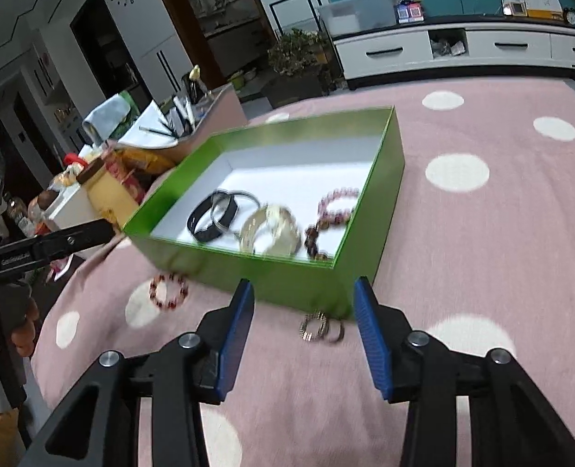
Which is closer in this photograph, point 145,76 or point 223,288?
point 223,288

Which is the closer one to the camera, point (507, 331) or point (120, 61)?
point (507, 331)

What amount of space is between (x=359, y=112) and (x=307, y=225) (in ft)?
0.447

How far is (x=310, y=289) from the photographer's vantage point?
186 millimetres

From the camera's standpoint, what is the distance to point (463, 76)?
1345mm

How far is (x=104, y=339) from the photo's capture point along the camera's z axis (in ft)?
0.957

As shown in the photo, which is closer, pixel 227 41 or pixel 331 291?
pixel 331 291

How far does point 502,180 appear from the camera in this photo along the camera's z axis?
0.749 feet

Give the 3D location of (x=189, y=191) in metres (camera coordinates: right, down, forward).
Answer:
(-0.140, -0.059, 0.388)

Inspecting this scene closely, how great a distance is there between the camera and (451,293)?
18.4 centimetres

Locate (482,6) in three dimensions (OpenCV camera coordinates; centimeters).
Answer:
(127.8, -149.7, 109.2)

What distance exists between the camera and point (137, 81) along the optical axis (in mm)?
3402

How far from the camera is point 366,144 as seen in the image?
0.313 metres

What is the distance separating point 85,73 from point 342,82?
3.340 meters

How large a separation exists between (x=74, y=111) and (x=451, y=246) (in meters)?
4.185

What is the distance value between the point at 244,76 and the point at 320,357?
3.591m

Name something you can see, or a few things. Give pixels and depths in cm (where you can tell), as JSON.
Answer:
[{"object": "red beaded bracelet", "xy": [168, 289]}, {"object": "cloth", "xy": [518, 259], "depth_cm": 17.2}]

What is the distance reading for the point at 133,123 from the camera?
0.658m
